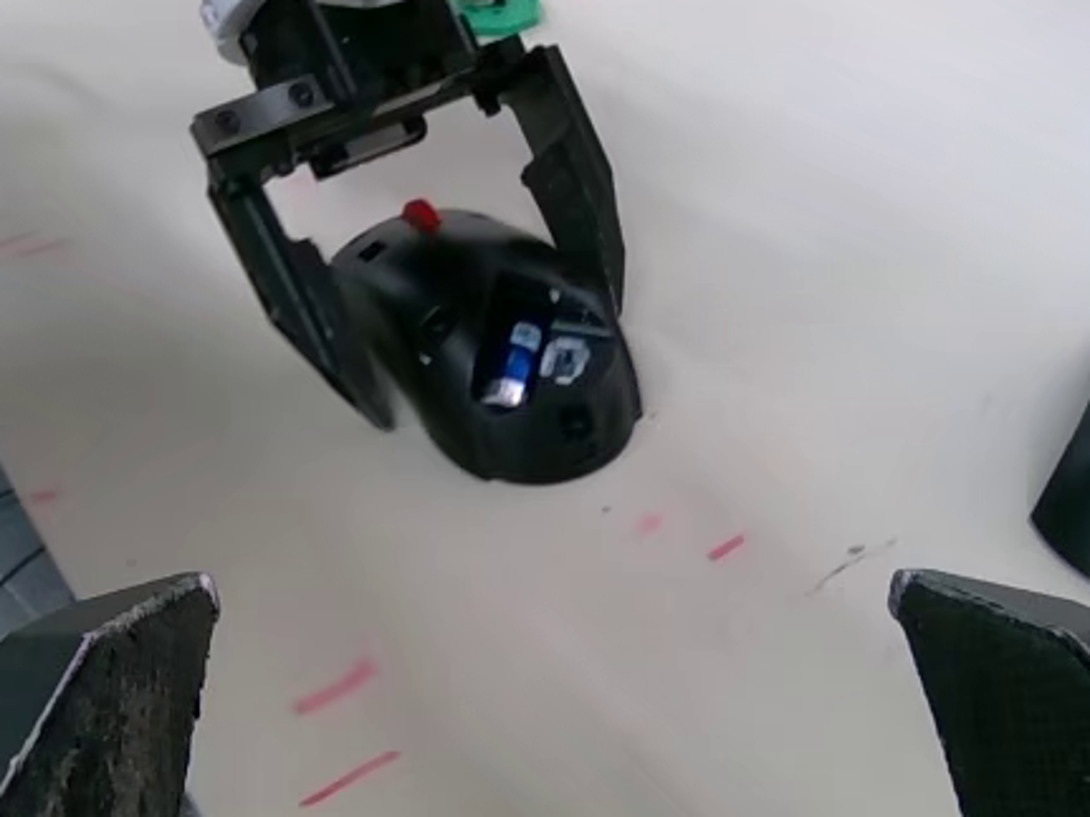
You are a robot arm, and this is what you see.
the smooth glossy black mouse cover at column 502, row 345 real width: 5.6 cm
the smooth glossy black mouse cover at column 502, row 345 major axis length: 9.0 cm
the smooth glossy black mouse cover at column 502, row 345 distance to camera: 24.9 cm
